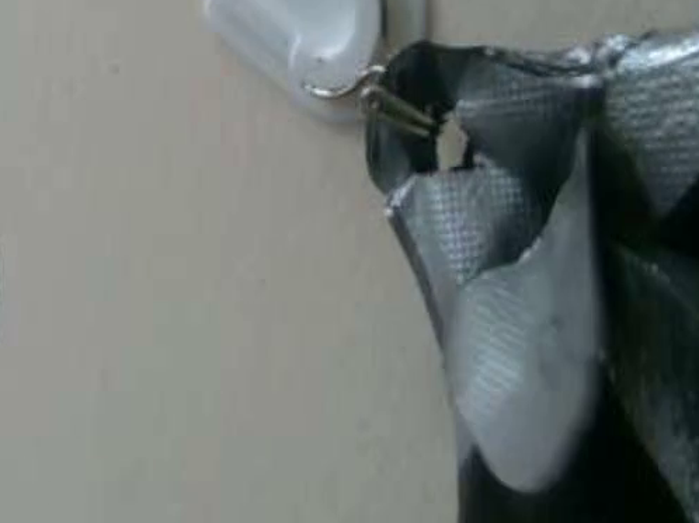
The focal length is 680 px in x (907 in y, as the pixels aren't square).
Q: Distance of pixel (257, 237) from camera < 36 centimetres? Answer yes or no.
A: yes
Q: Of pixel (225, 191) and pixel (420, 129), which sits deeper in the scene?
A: pixel (225, 191)
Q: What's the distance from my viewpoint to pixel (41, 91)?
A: 19.7 centimetres
